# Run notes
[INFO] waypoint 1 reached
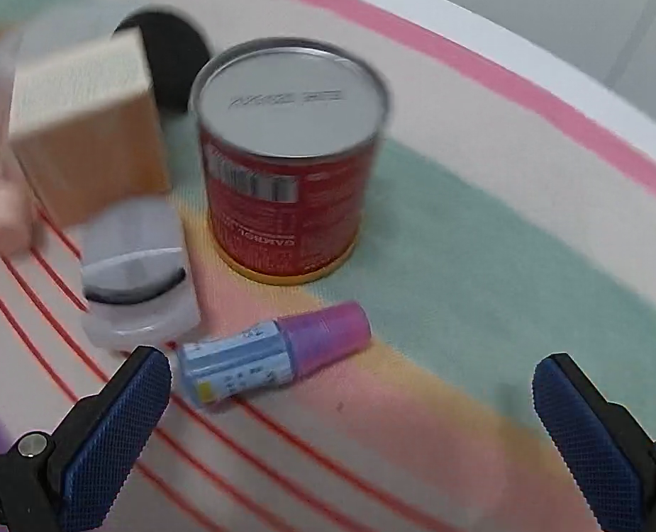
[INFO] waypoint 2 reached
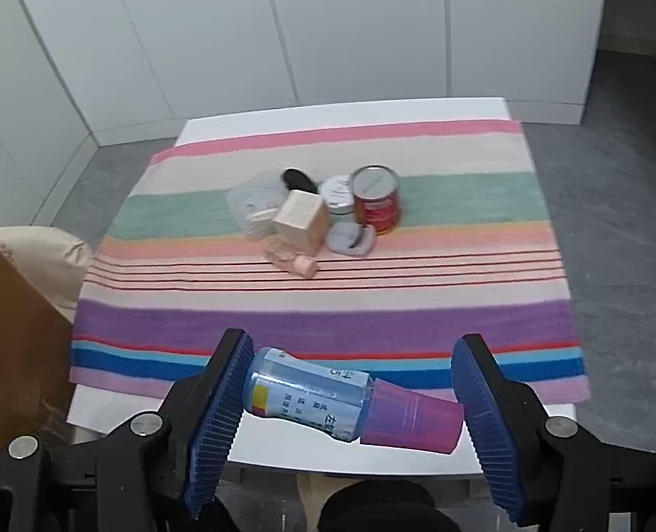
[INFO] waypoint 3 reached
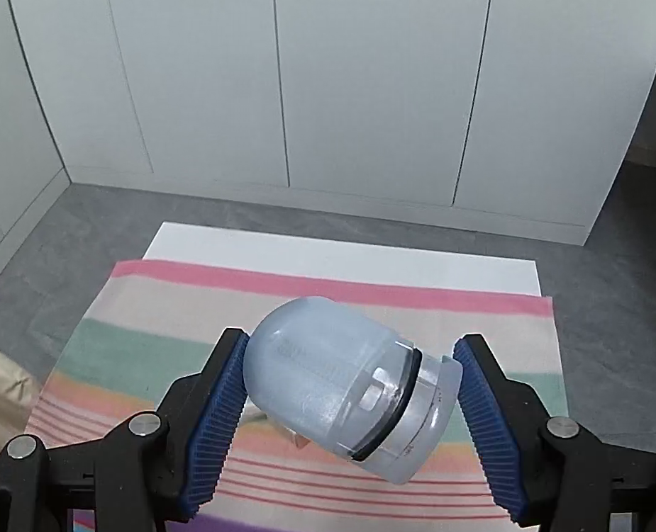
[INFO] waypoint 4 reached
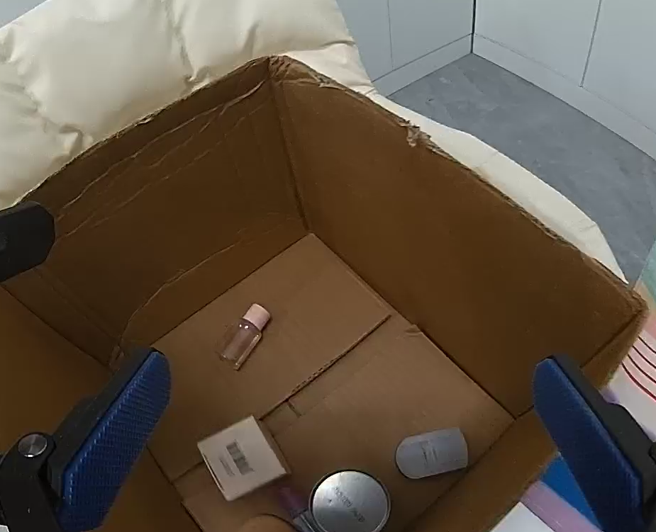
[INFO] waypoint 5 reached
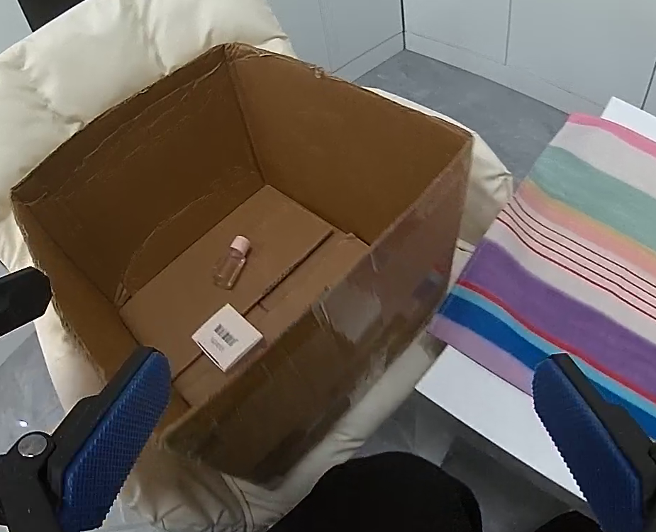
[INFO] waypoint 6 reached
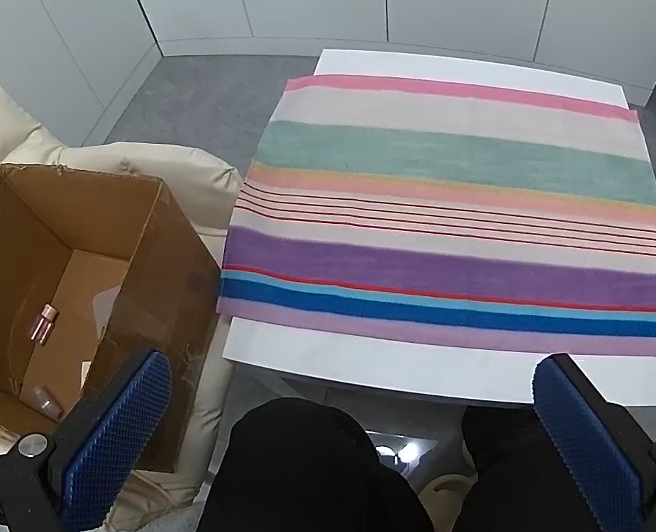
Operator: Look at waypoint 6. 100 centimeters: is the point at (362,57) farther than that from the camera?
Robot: no
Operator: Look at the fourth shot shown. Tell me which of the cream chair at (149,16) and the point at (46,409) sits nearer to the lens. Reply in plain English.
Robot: Comparing the cream chair at (149,16) and the point at (46,409), the smaller distance from the camera belongs to the point at (46,409).
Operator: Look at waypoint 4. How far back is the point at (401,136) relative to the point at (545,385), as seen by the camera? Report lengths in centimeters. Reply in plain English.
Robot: Along the viewing axis, the point at (401,136) lies beyond the point at (545,385) by 13.3 centimeters.
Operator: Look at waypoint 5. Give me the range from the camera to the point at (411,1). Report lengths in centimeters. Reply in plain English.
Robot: Measured from the camera, the point at (411,1) is 131.1 centimeters away.
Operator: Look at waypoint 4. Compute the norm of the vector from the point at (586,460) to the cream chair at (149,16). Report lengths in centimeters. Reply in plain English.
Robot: distance from the point at (586,460) to the cream chair at (149,16) is roughly 47.8 centimeters
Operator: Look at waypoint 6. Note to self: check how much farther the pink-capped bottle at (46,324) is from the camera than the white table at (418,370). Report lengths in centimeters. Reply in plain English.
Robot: The additional distance from the camera to the pink-capped bottle at (46,324), beyond the white table at (418,370), is 10.2 centimeters.
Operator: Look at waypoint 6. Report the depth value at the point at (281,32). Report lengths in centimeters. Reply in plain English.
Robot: The depth of the point at (281,32) is 131.2 centimeters.
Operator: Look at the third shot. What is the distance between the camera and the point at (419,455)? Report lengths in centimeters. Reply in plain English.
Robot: The point at (419,455) has a depth from the camera of 10.5 centimeters.
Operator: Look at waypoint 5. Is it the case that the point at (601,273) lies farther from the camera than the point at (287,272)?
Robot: no
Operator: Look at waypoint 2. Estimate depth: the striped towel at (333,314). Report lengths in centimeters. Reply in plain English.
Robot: The image puts the striped towel at (333,314) at a depth of 46.3 centimeters.
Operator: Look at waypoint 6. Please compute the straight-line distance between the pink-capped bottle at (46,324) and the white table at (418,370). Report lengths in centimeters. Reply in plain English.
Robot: Measured point to point, the pink-capped bottle at (46,324) and the white table at (418,370) are 53.1 centimeters apart.
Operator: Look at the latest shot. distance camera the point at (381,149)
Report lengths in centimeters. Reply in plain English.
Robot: Measured from the camera, the point at (381,149) is 59.0 centimeters away.
